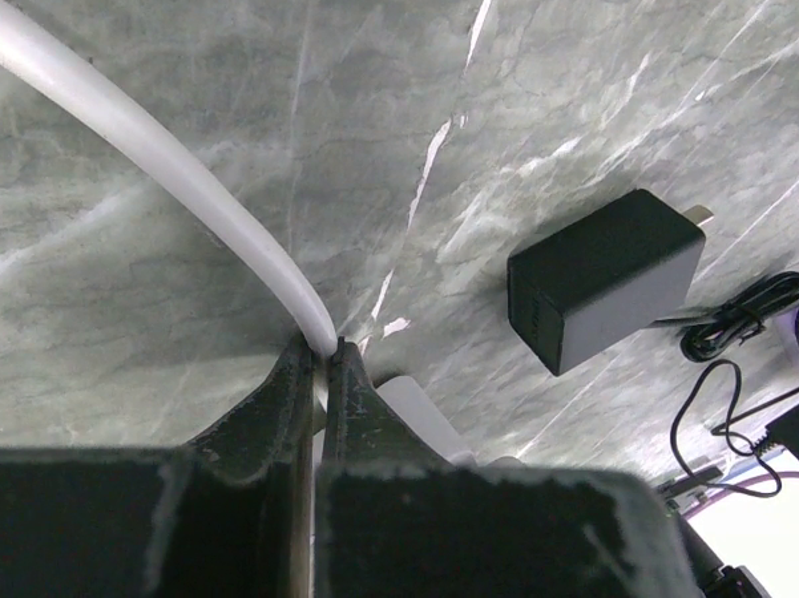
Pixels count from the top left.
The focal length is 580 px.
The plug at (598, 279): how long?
5.9cm
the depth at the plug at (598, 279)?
15.3cm
